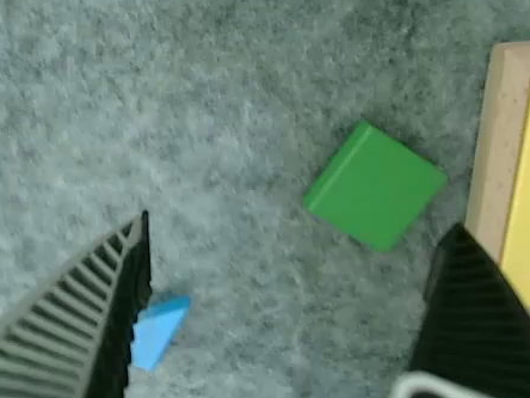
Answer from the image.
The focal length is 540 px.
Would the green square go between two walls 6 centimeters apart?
yep
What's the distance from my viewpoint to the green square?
around 17.1 centimeters
